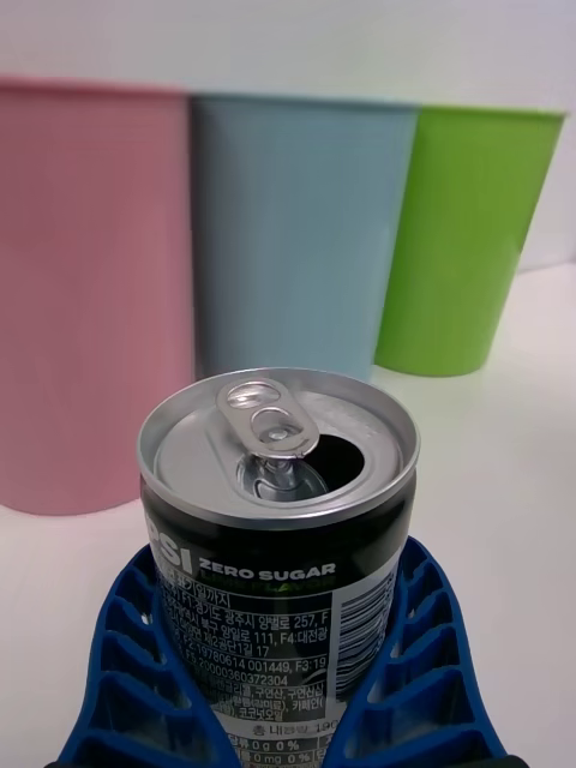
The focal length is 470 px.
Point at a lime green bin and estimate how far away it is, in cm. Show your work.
Position in the image: (471, 198)
Endpoints: (442, 375), (492, 111)
Apparent size = sqrt((492 - 442)**2 + (375 - 111)**2) = 269 px
True size ~ 22.2 cm
Depth = focal length * true size / apparent size = 470 * 22.2 / 269 = 38.8 cm
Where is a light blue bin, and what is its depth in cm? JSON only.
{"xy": [294, 233], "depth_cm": 29.0}
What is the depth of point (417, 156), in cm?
35.9
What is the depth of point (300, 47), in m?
0.39
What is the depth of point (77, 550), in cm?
27.2
